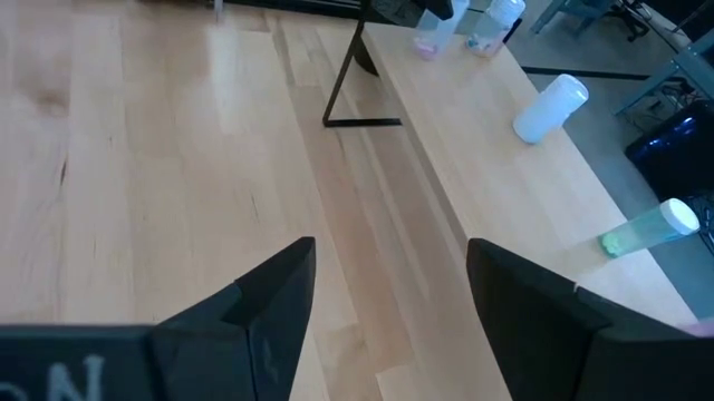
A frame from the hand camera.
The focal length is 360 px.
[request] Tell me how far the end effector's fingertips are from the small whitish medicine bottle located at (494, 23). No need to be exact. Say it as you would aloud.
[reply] Thirty-seven centimetres.
